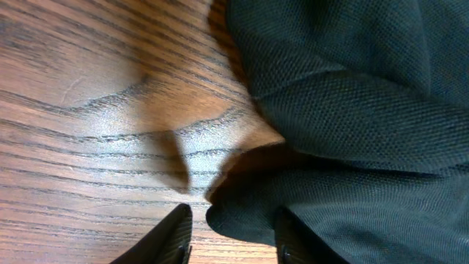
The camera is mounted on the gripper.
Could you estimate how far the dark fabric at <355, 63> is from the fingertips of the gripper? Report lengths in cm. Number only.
7.1
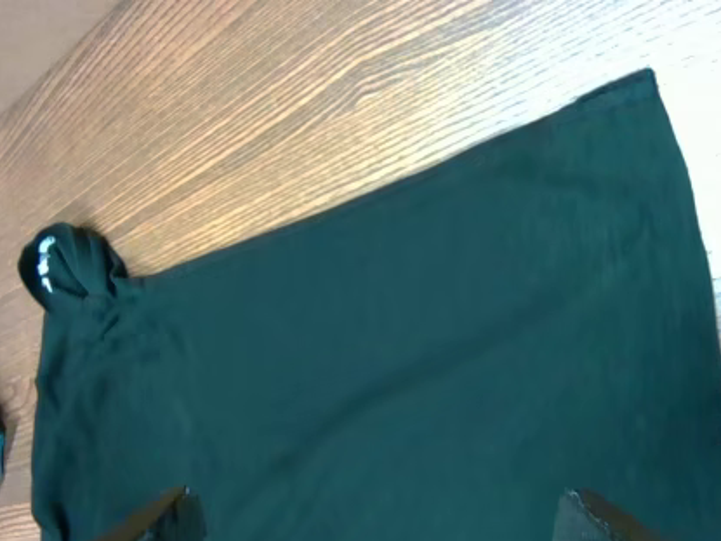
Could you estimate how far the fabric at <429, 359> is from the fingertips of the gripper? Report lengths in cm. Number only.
24.5
